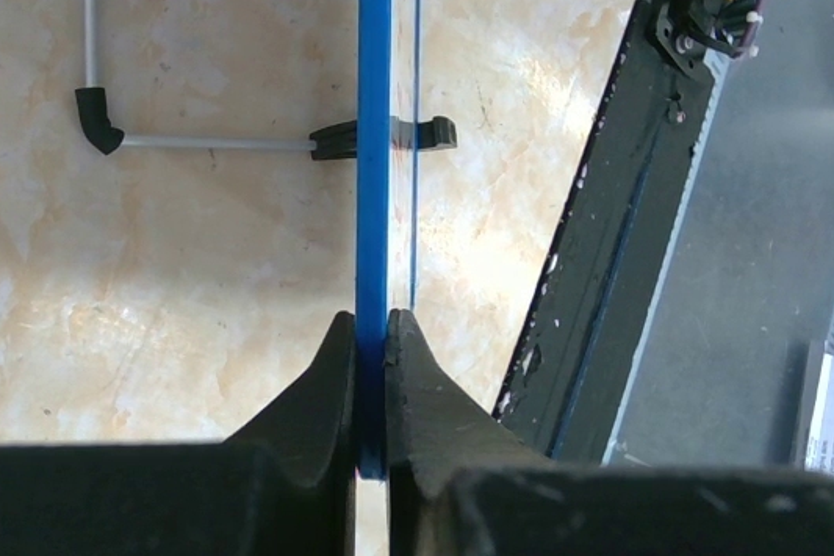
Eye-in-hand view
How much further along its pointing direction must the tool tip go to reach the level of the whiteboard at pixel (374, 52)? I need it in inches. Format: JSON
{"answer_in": 0.9}

